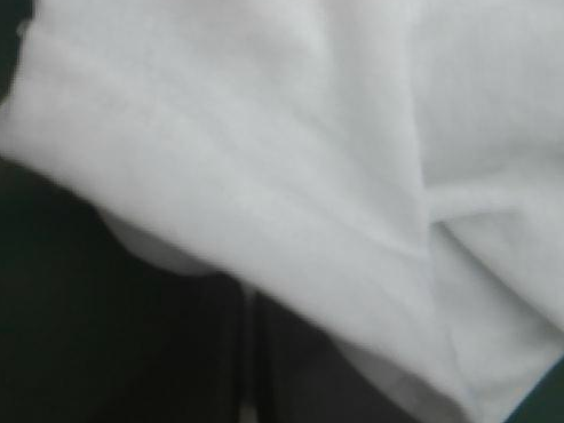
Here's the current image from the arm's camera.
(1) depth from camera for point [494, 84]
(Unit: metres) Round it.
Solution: 0.11 m
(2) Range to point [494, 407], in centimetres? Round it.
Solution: 14 cm
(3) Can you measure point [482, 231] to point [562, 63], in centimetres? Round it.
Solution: 4 cm
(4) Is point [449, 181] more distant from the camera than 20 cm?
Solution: no
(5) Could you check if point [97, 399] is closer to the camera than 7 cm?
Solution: no
